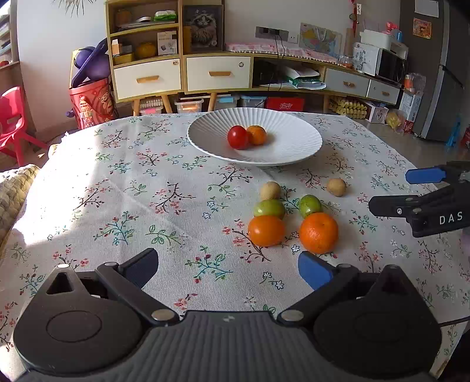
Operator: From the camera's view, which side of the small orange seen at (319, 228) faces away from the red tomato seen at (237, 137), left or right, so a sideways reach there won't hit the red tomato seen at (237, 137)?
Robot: right
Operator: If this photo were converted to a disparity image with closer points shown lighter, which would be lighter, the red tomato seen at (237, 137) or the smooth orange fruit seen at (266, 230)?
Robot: the smooth orange fruit
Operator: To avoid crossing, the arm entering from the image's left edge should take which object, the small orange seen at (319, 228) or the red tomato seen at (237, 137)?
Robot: the red tomato
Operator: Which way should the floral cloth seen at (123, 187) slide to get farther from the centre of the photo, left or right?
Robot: left
